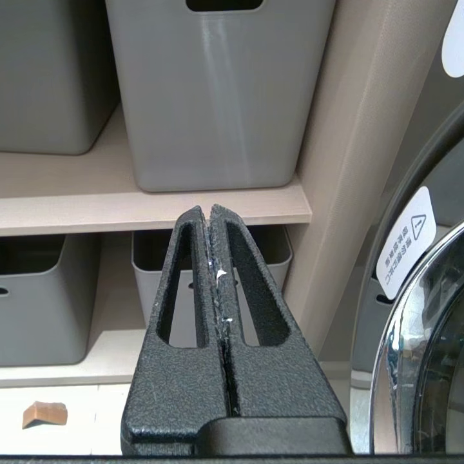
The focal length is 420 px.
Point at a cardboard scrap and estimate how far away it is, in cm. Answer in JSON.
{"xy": [44, 413], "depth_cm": 80.0}
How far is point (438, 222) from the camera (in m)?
0.285
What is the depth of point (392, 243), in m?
0.347
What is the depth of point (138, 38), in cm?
44.9
